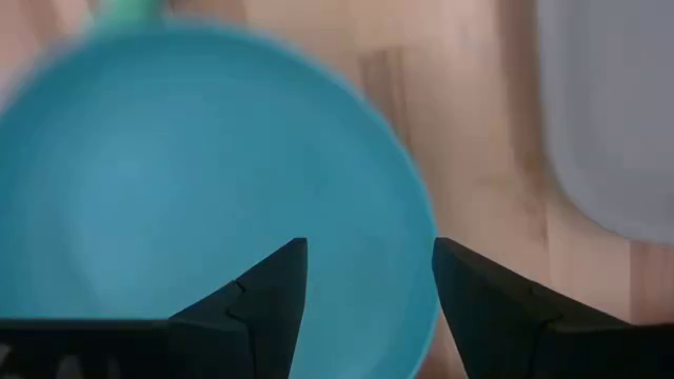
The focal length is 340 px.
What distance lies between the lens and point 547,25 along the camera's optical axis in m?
0.159

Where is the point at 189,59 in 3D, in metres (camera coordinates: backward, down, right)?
(-0.163, -0.064, -0.072)

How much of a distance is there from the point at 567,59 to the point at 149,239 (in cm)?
24.0

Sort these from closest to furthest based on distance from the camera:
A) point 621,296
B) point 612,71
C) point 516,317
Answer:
point 516,317 → point 612,71 → point 621,296

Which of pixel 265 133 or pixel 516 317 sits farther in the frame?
pixel 265 133

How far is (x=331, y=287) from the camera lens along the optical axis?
7.65 inches

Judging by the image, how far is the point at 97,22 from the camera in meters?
0.171

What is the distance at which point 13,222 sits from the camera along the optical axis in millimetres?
179

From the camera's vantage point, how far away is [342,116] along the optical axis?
0.550ft

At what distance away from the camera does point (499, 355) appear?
7.0cm

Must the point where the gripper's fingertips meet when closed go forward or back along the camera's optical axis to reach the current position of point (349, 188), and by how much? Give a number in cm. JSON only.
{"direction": "forward", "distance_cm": 7.1}

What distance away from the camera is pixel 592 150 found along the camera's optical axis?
173 mm

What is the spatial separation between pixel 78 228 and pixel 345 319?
0.160 m

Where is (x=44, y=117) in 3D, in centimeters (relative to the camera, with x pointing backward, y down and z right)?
(-16.7, -3.7, -14.5)

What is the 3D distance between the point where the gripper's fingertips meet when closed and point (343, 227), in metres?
0.077

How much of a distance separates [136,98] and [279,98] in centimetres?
7.3

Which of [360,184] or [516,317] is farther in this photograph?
[360,184]

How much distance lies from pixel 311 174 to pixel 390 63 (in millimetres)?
69

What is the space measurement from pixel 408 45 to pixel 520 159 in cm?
8.3

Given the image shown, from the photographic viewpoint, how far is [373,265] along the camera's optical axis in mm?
187

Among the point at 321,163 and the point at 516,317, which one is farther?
the point at 321,163

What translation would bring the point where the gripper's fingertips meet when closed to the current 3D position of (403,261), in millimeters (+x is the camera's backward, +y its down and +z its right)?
(-71, 18, 24)

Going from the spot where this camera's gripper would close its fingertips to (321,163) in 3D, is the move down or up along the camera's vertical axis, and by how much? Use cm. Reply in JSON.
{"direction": "up", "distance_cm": 3.3}

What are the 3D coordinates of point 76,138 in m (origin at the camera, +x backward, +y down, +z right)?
(-0.176, -0.028, -0.136)

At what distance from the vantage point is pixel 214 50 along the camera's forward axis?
6.33 inches

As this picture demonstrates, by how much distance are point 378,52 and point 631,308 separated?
0.666 ft

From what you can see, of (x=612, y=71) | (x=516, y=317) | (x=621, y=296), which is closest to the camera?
(x=516, y=317)
